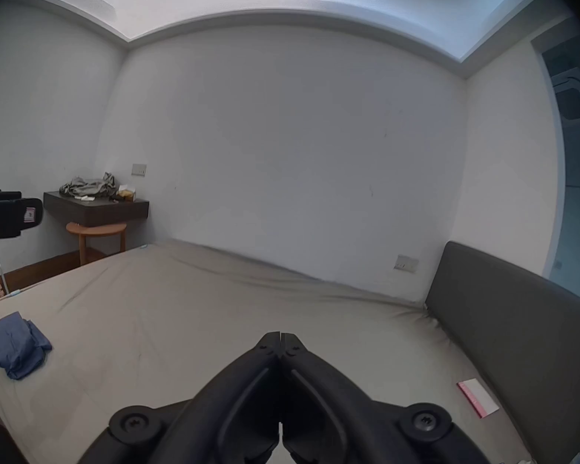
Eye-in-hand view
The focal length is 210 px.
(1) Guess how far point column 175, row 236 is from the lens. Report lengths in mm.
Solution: The distance from the camera to point column 175, row 236 is 1487 mm.
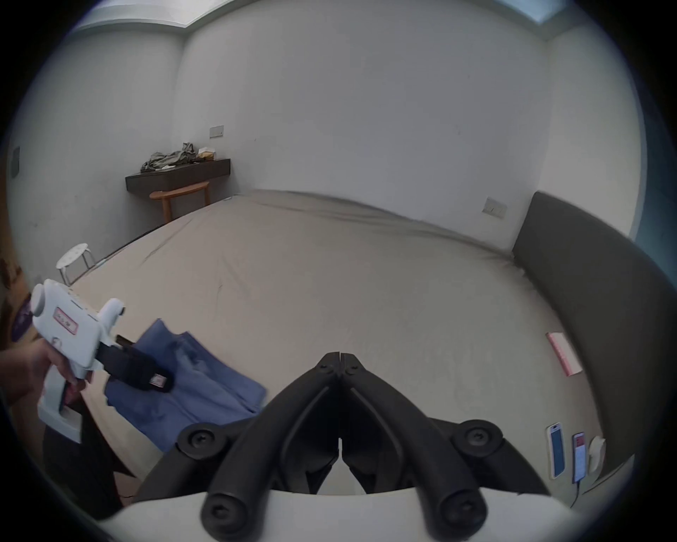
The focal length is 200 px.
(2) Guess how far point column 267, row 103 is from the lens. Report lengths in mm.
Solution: The distance from the camera to point column 267, row 103 is 1050 mm.
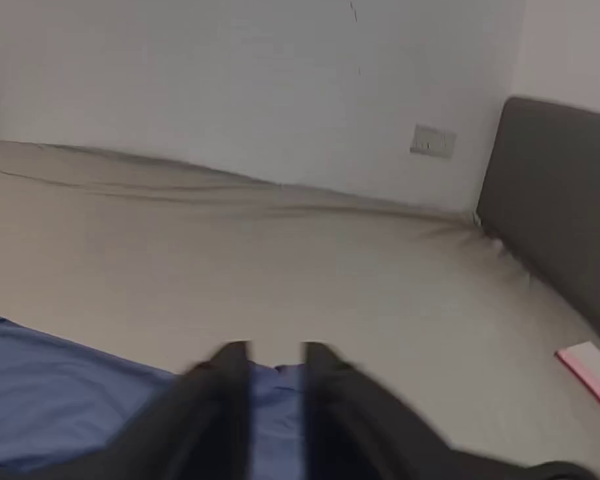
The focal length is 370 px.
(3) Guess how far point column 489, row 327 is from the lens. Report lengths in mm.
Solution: The distance from the camera to point column 489, row 327 is 725 mm.
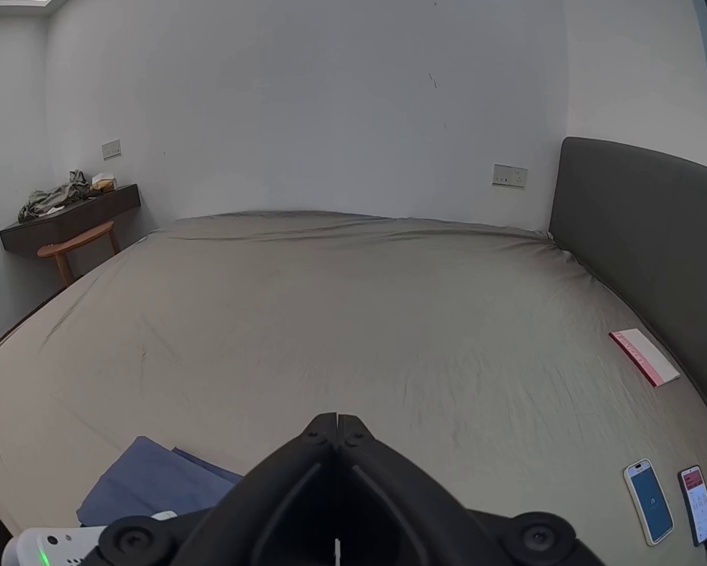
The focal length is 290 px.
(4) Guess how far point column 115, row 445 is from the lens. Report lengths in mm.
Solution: The distance from the camera to point column 115, row 445 is 313 mm.
